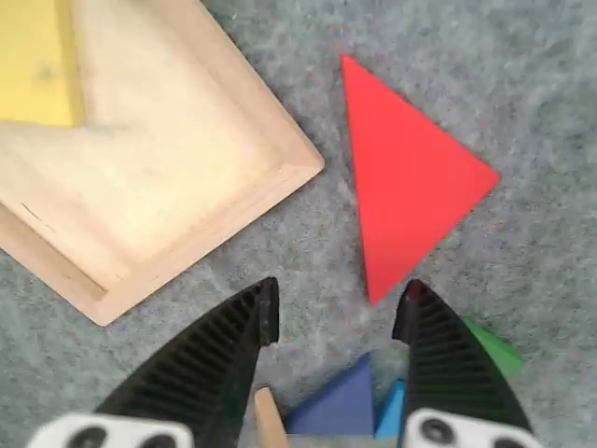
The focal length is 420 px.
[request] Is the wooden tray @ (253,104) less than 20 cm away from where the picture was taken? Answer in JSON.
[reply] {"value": true}
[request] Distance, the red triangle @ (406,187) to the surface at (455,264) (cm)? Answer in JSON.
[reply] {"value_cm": 4.4}
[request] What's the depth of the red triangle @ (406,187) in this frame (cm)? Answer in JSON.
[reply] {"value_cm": 14.9}
